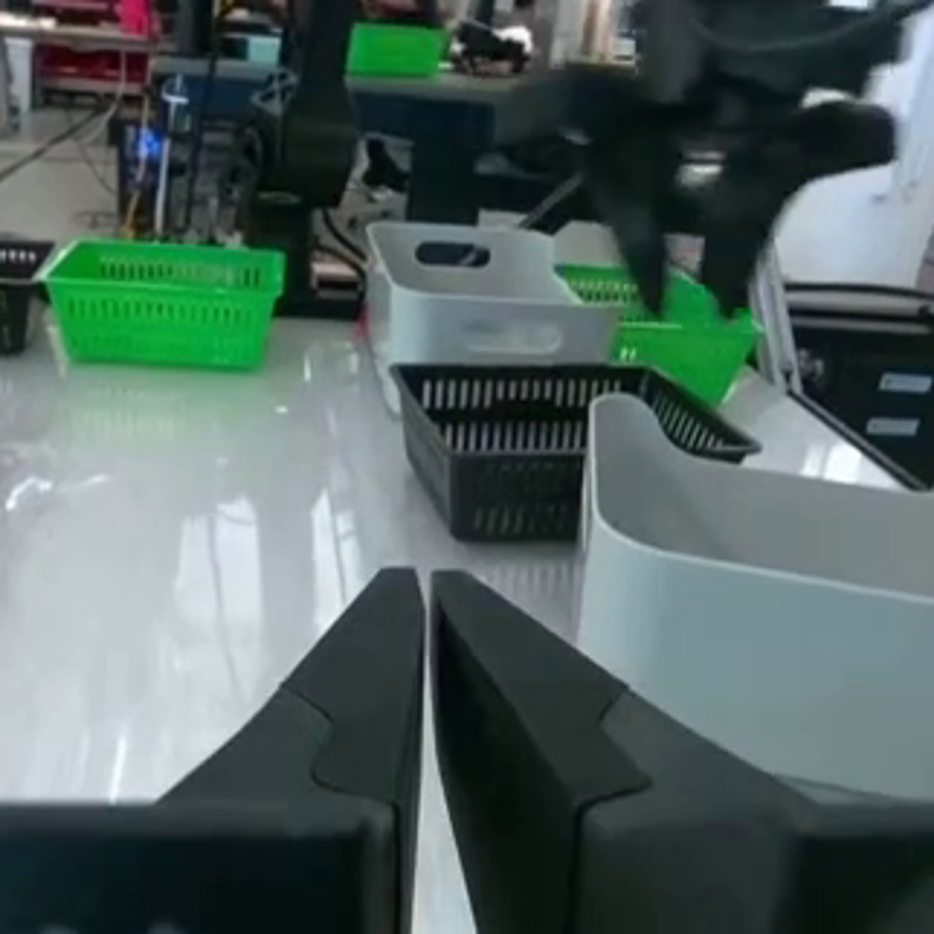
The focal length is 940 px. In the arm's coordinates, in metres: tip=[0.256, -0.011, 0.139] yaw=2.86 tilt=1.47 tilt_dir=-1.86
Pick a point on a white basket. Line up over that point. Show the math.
White basket: pixel (877, 633)
Going straight down, the gripper lands: below the image
Offset right in the image: about 0.161 m
Offset up in the image: about 0.140 m
Image right, in the arm's axes = (cos(yaw), sin(yaw)) = (cos(2.86), sin(2.86)) = (-0.961, 0.278)
Image up, in the arm's axes = (-sin(yaw), cos(yaw)) = (-0.278, -0.961)
Move = offset right * image right + offset up * image up = 0.161 * (-0.961, 0.278) + 0.140 * (-0.278, -0.961) = (-0.194, -0.090) m
Goal = tip + move = (0.256, -0.011) + (-0.194, -0.090) = (0.062, -0.101) m
Distance to move = sqrt((-0.194)^2 + (-0.090)^2) = 0.214 m
Lined up already (within 0.02 m)? 0.214 >= 0.02, so no
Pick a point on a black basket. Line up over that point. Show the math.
Black basket: pixel (497, 419)
Going straight down, the gripper lands: below the image
Offset right in the image: about 0.089 m
Offset up in the image: about 0.388 m
Image right, in the arm's axes = (cos(yaw), sin(yaw)) = (cos(2.86), sin(2.86)) = (-0.961, 0.278)
Image up, in the arm's axes = (-sin(yaw), cos(yaw)) = (-0.278, -0.961)
Move = offset right * image right + offset up * image up = 0.089 * (-0.961, 0.278) + 0.388 * (-0.278, -0.961) = (-0.193, -0.348) m
Goal = tip + move = (0.256, -0.011) + (-0.193, -0.348) = (0.063, -0.359) m
Distance to move = sqrt((-0.193)^2 + (-0.348)^2) = 0.398 m
Lined up already (within 0.02 m)? 0.398 >= 0.02, so no
